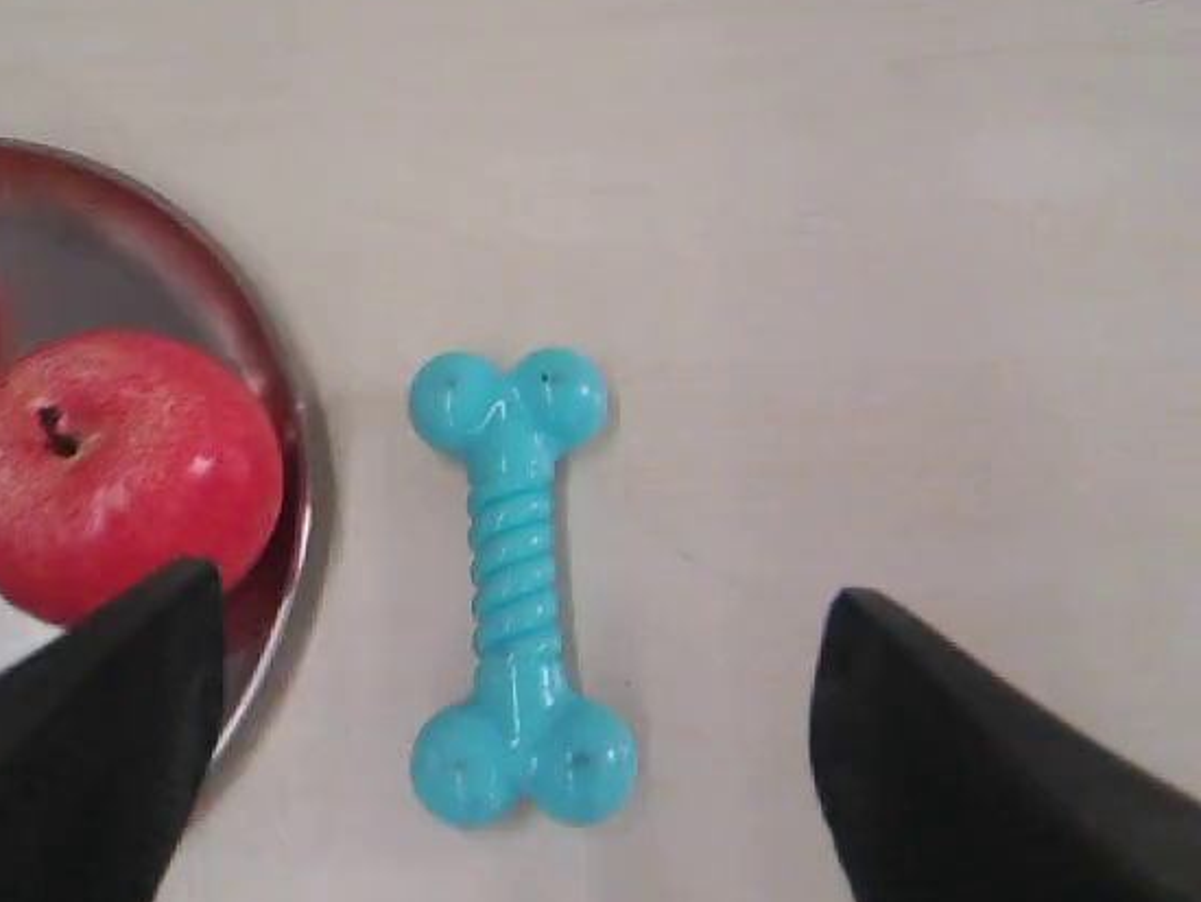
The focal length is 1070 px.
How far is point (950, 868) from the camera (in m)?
0.089
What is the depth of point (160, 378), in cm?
27.7
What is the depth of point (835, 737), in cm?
11.4
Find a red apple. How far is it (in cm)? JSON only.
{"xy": [112, 475], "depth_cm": 26.7}
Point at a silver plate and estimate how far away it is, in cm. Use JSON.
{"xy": [90, 208], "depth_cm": 36.4}
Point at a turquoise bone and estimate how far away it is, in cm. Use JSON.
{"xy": [518, 586], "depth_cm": 30.0}
